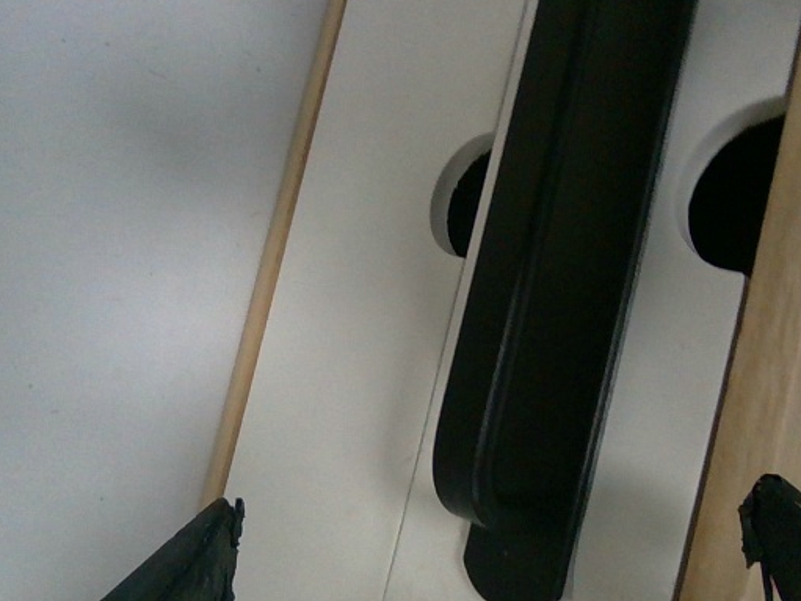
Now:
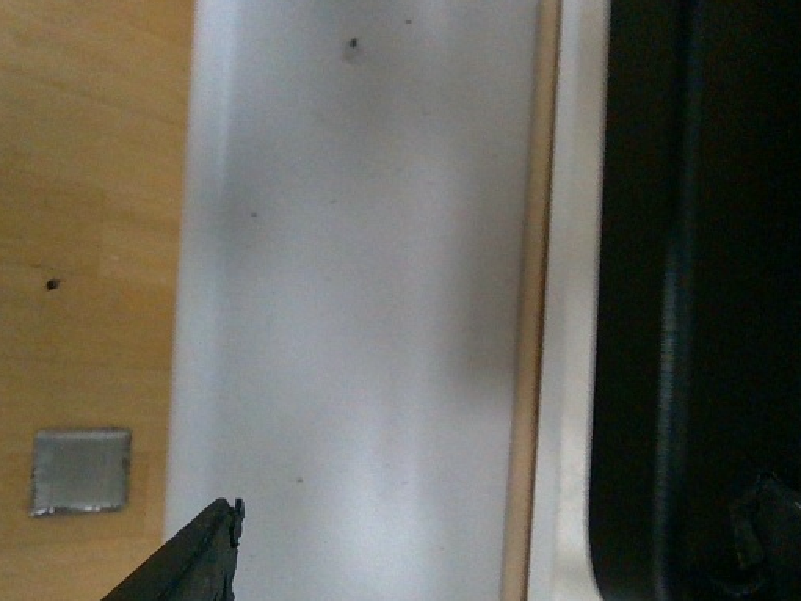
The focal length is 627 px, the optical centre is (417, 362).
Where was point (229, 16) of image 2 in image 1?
out of view
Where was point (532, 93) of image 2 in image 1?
[308, 29]
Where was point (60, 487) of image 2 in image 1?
out of view
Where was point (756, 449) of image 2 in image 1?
moved
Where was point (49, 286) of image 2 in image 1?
out of view
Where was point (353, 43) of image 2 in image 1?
out of view
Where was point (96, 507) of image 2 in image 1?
out of view
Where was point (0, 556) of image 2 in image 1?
out of view
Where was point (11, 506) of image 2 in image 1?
out of view
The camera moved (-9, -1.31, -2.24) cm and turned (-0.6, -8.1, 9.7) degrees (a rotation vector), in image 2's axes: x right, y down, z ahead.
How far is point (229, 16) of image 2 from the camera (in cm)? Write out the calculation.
In image 1: out of view, so can't triangulate
Depth by eye: about 21.5 cm
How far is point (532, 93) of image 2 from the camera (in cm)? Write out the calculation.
In image 1: (308, 29)
Lens distortion: small
Corrected for the turn = (308, 29) rotated by (0.6, 8.1, -9.7) degrees = (343, 43)
Disparity in x = 343 - 532 = -189 px
Pixels from centre = 343 - 417 = -74 px
Depth = (focal length * move right - pixels from centre * move ahead) / disparity = (627 * (-9) - (-74) * (-2.24)) / (-189) = (-5643 - 165.76) / (-189) = -5808.76 / (-189) = 30.7 cm
